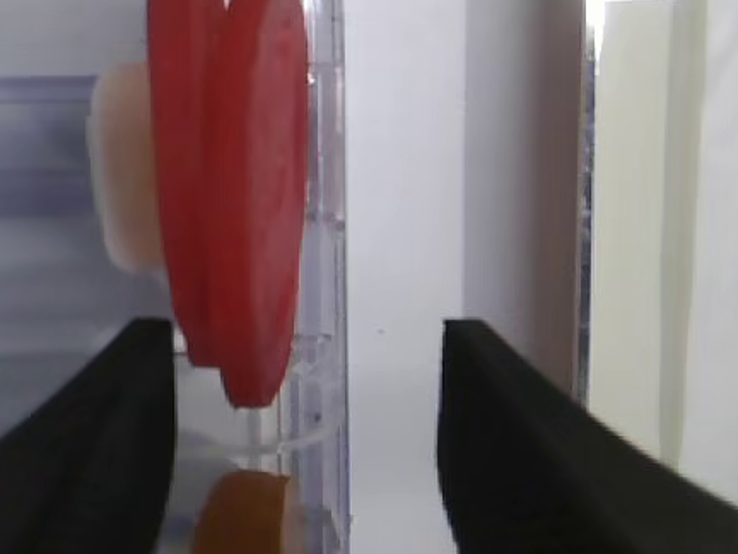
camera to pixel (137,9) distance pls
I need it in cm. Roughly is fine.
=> The camera is 19 cm from pixel (137,9).
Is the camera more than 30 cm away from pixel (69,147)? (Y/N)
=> N
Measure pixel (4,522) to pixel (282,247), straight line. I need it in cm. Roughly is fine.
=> The distance is about 9 cm.
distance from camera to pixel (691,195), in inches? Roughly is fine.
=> The camera is 8 in from pixel (691,195).
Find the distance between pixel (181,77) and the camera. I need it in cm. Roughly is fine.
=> It's roughly 12 cm from the lens.
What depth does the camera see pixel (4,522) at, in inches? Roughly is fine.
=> Roughly 3 in.
